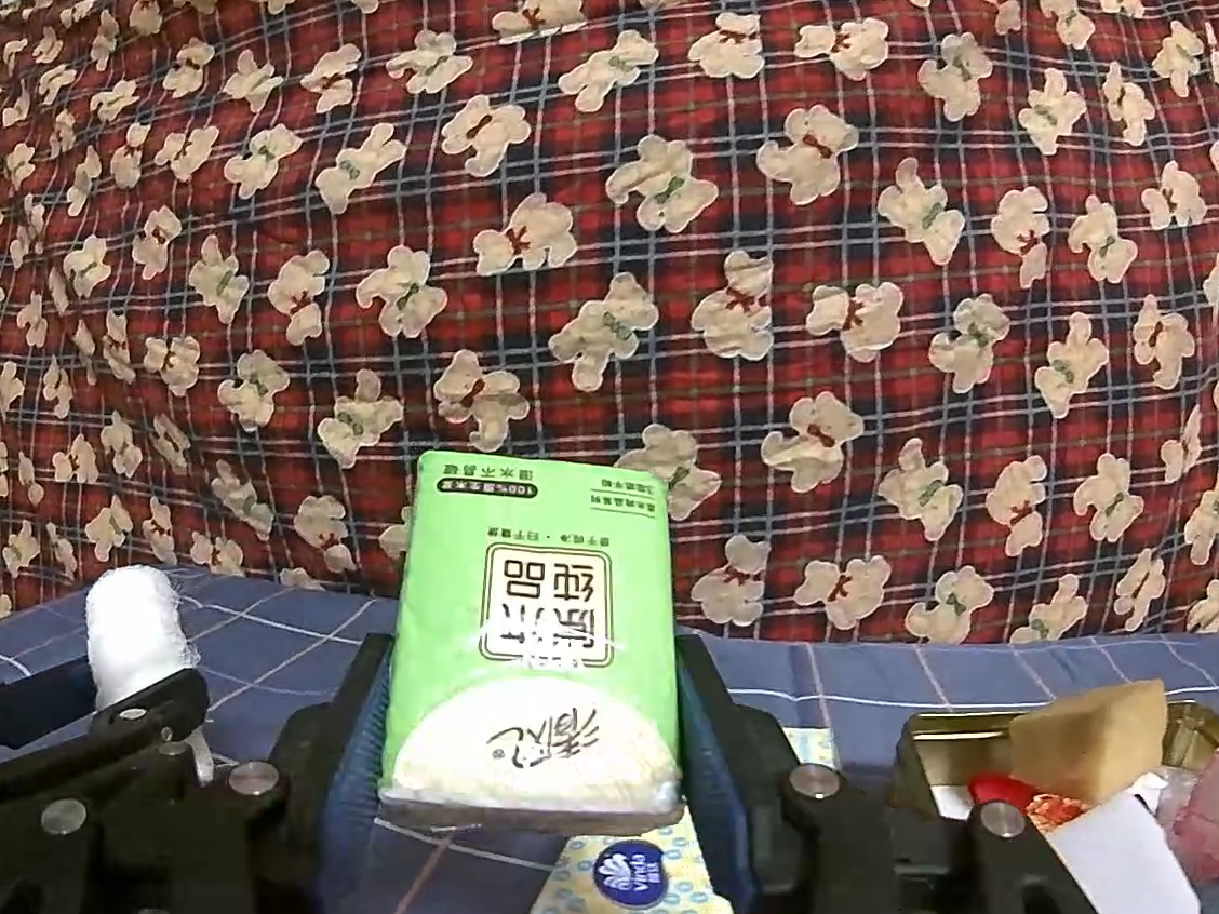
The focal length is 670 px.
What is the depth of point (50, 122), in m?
0.575
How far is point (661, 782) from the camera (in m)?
0.094
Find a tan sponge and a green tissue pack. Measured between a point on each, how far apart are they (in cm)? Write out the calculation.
Tan sponge: pixel (1058, 752), depth ≈ 18.3 cm
Green tissue pack: pixel (535, 659), depth ≈ 10.3 cm
Offset in the image plane ≈ 22.3 cm
Depth offset = 18.3 - 10.3 = 8.0 cm
Total distance = sqrt(offset in the image plane^2 + depth offset^2) = sqrt(22.3^2 + 8.0^2) = 23.7 cm
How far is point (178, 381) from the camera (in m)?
0.558
